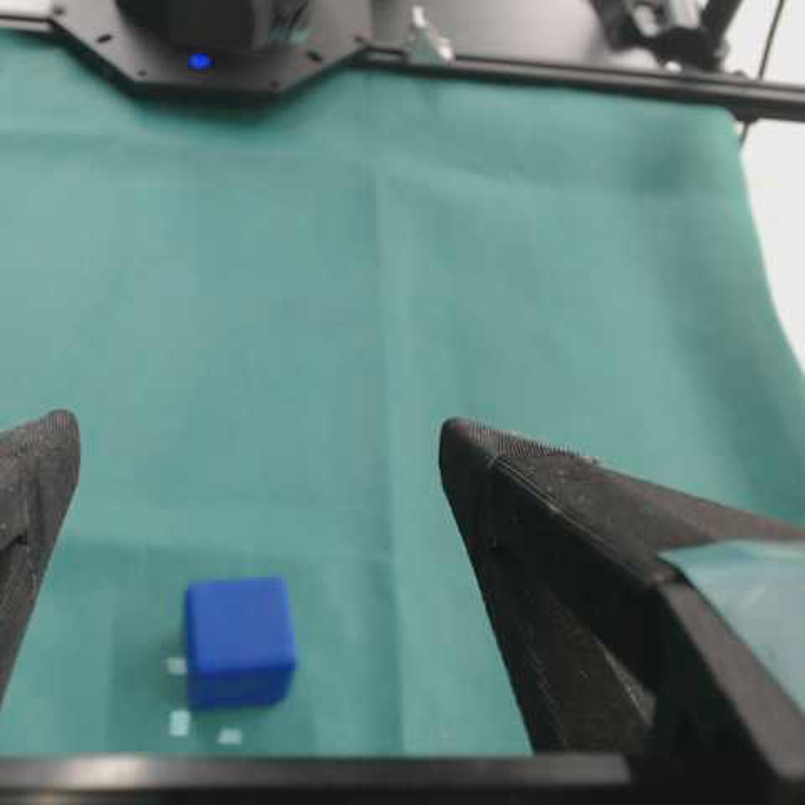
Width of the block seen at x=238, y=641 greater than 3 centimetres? Yes.
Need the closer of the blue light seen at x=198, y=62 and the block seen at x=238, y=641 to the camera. The block.
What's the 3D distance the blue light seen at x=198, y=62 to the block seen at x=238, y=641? About 37.3 centimetres.
